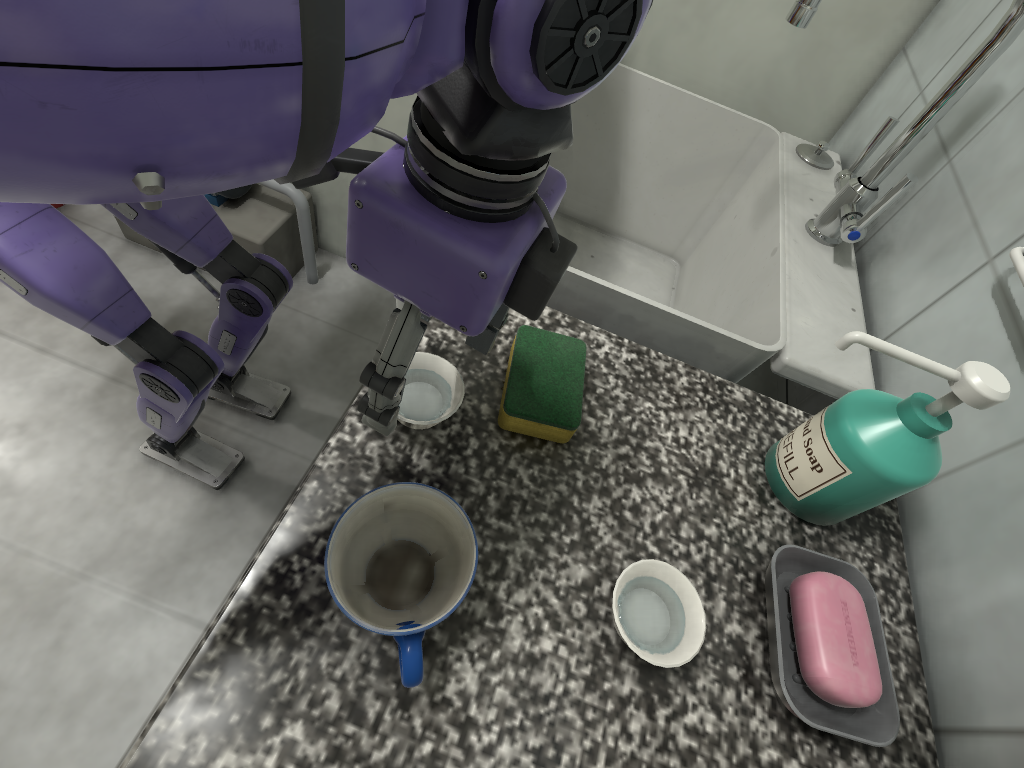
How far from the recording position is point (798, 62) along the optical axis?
890 millimetres

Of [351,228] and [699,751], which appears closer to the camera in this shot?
[351,228]

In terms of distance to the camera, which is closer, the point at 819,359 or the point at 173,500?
the point at 819,359

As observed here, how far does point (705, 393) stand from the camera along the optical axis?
1.645ft

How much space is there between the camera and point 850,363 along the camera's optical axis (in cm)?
57.6

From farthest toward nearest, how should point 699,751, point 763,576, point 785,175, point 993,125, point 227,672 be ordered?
point 785,175
point 993,125
point 763,576
point 699,751
point 227,672

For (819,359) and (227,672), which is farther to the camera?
(819,359)

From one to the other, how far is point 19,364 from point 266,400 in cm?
58.0

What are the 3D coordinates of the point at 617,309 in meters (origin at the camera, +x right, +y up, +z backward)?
(0.121, 0.086, -0.579)

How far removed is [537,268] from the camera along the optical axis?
243mm

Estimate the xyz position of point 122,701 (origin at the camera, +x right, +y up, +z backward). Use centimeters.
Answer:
(-71.7, -58.5, -92.9)

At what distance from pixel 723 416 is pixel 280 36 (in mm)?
476

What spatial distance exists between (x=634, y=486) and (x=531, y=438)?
9.6 cm

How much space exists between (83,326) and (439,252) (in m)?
0.788

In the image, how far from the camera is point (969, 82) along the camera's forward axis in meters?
0.539

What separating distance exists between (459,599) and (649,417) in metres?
0.257

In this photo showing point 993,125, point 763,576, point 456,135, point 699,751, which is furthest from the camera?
point 993,125

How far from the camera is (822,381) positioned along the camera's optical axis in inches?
22.19

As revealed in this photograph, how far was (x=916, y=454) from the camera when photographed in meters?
0.362

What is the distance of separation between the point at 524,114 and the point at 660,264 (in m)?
0.983

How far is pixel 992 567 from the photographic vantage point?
1.242 ft

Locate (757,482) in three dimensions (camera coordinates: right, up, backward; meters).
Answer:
(0.222, -0.089, -0.456)

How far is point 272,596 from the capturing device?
0.322 metres
